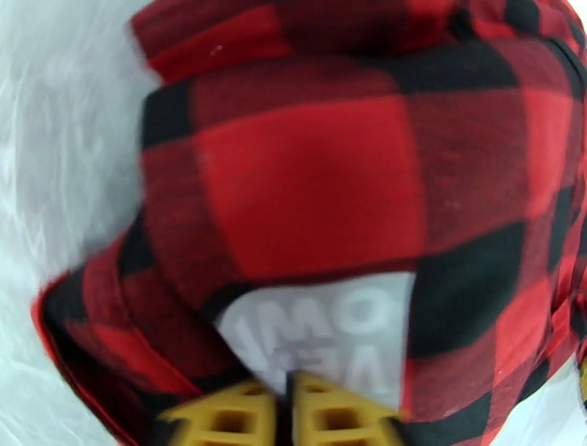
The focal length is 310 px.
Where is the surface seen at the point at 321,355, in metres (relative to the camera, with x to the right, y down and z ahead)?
(0.009, 0.033, 0.076)

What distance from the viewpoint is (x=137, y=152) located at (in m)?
0.08

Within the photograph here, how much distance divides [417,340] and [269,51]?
0.09m

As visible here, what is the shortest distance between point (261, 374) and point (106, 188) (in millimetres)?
69

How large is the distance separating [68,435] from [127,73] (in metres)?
0.15

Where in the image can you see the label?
[329,337]

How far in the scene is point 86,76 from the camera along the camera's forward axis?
0.238 feet

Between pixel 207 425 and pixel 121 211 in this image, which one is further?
pixel 121 211

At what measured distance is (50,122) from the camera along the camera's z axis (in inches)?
2.82

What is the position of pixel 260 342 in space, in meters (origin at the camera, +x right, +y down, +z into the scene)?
(-0.006, 0.029, 0.075)

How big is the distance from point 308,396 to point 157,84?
3.85 inches

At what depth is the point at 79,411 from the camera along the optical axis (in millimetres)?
86

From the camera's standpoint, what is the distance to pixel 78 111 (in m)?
0.07

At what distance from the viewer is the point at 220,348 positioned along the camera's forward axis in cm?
8.1

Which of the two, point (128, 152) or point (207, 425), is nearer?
point (207, 425)

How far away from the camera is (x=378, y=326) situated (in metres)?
0.07

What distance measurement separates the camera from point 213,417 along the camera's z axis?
0.205 feet
